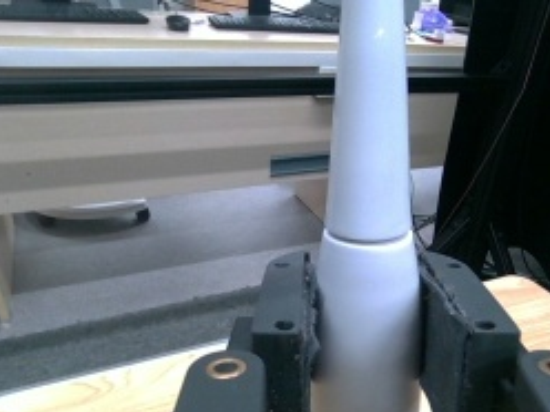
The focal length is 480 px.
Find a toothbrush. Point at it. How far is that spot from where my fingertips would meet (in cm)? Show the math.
Where the fingertips would meet: pixel (354, 298), depth ≈ 11.4 cm
Toothbrush: pixel (367, 289), depth ≈ 9.0 cm
Forward = object depth - fingertip depth = 9.0 - 11.4 = -2.4 cm
Right of the fingertips ≈ 0.0 cm
Down from the fingertips ≈ -0.3 cm
Distance = sqrt(forward^2 + right^2 + down^2) = sqrt((-2.4)^2 + 0.0^2 + (-0.3)^2) = 2.4 cm
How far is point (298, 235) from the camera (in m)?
1.81
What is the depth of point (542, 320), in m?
0.54
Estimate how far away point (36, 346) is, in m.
1.22
